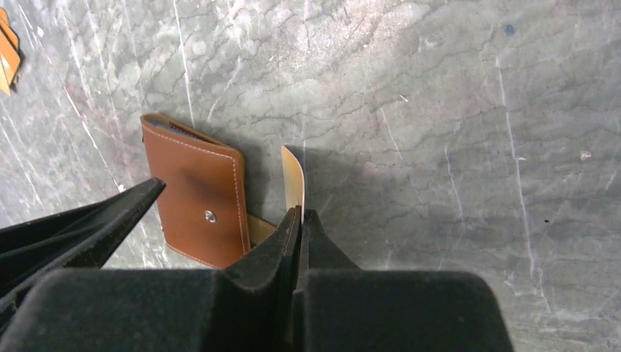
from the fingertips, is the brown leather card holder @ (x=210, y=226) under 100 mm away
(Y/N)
Y

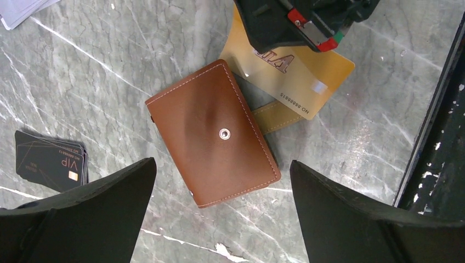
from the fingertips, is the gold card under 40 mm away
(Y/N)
N

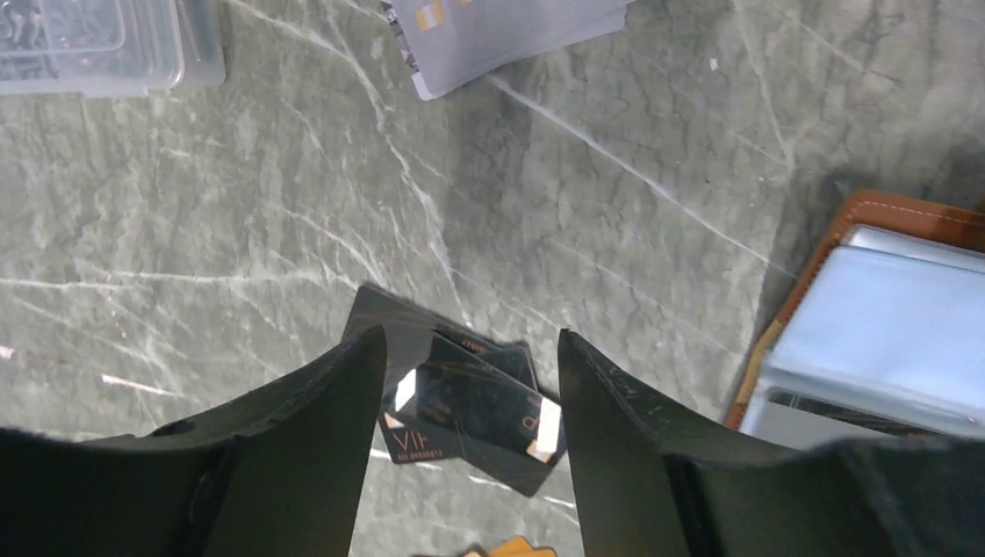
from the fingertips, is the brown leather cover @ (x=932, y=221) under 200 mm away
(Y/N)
Y

